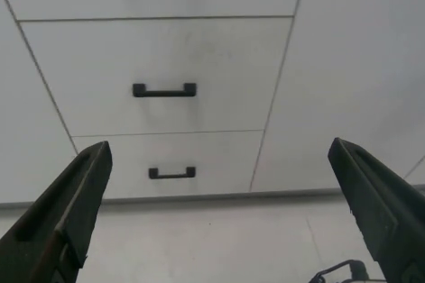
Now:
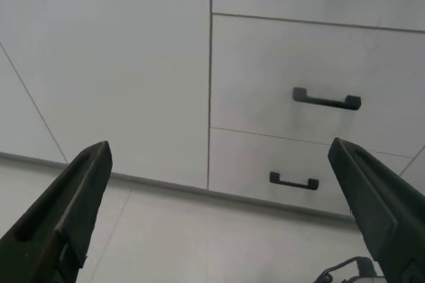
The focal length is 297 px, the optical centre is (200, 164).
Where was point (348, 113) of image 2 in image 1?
[191, 100]
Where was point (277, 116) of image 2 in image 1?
[129, 114]
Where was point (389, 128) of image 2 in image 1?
[233, 108]
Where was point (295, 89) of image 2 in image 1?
[134, 86]
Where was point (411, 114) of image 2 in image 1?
[245, 92]
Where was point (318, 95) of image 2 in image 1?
[158, 88]
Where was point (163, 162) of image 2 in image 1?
[40, 180]
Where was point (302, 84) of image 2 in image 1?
[138, 79]
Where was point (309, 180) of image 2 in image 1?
[187, 169]
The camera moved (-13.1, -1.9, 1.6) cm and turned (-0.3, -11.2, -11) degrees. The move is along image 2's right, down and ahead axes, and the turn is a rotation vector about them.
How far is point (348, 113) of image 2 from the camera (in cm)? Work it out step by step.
Match in image 1: (191, 100)
Lens distortion: small
With the camera's turn undone = (191, 100) rotated by (0.3, 11.2, 11) degrees = (262, 102)
Disparity in x = 262 - 348 = -86 px
Pixels from centre = 262 - 200 = 62 px
Depth = (focal length * move right - pixels from centre * move ahead) / disparity = (297 * (-13.1) - 62 * 1.6) / (-86) = (-3890.7 - 99.2) / (-86) = -3989.9 / (-86) = 46.4 cm
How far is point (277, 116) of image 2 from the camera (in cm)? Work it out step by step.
Match in image 1: (129, 114)
Lens distortion: small
With the camera's turn undone = (129, 114) rotated by (0.3, 11.2, 11) degrees = (199, 107)
Disparity in x = 199 - 277 = -78 px
Pixels from centre = 199 - 200 = -1 px
Depth = (focal length * move right - pixels from centre * move ahead) / disparity = (297 * (-13.1) - (-1) * 1.6) / (-78) = (-3890.7 - (-1.6)) / (-78) = -3889.1 / (-78) = 49.9 cm
